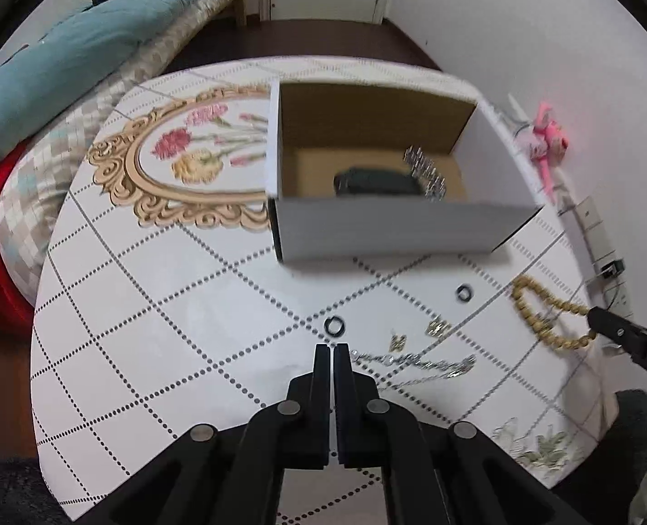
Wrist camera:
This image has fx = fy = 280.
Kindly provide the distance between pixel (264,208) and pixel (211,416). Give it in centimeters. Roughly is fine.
Around 15 cm
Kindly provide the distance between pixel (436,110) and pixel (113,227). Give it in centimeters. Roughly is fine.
Around 30 cm
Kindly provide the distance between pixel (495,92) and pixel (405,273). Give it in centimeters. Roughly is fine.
Around 108 cm
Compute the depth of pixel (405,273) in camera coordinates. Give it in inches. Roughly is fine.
Around 8 in
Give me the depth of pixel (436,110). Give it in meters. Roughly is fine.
Around 0.20 m
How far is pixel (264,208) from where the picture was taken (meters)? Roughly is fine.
Around 0.21 m
